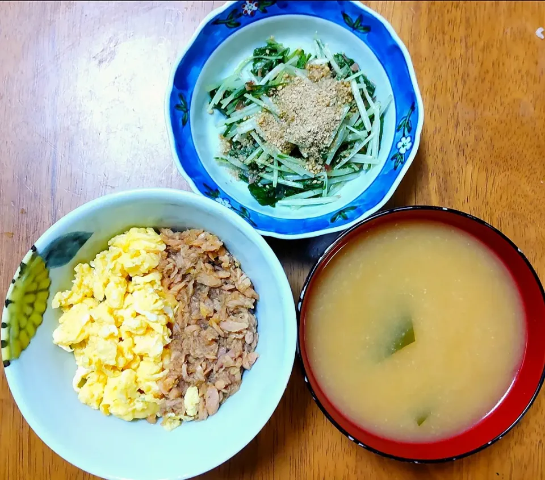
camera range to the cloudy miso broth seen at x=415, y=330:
0.36m
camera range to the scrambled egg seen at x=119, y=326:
0.34m
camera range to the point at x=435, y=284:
0.36m
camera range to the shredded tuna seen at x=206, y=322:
0.35m
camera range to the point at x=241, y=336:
0.35m
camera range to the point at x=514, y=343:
0.36m
